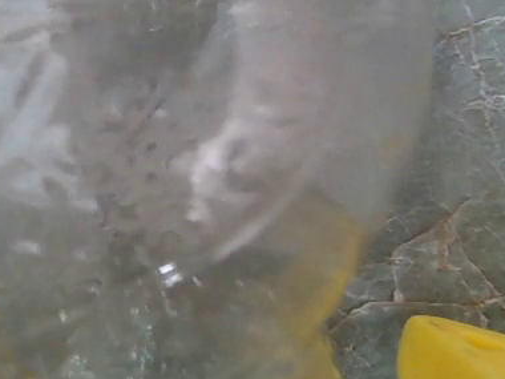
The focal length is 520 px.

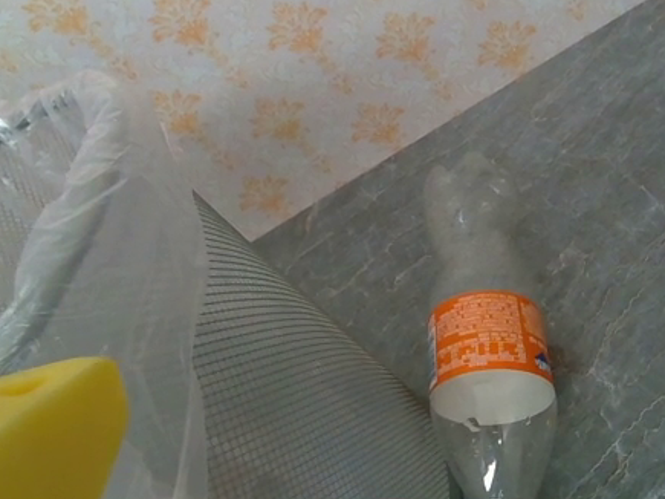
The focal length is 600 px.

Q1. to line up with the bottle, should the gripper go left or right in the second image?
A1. right

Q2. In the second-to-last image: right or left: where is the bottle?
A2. left

